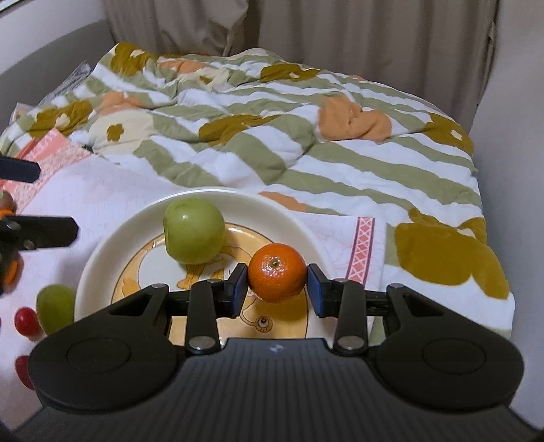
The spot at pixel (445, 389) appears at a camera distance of 0.033 m.
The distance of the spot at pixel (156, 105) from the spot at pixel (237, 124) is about 0.401 m.
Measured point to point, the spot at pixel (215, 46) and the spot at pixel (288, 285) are 1.388 m apart.
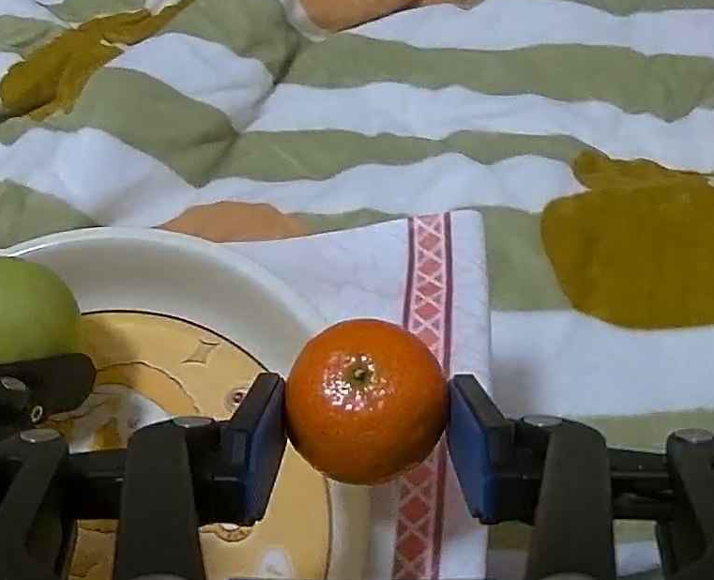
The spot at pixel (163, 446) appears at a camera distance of 0.096 m.
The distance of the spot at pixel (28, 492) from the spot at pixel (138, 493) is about 0.014 m.
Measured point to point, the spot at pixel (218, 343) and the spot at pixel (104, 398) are 0.046 m apart.
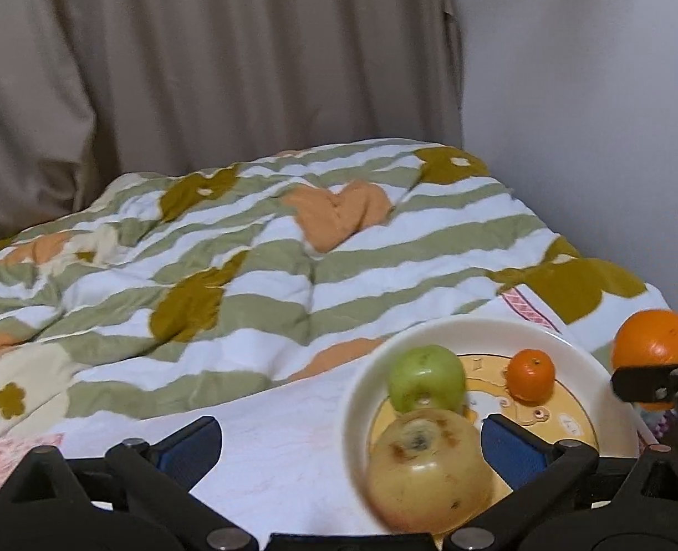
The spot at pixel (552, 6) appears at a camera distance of 0.693 m.
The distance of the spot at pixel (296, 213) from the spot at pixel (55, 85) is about 0.824 m.
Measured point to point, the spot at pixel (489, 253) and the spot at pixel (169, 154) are 1.027 m apart.
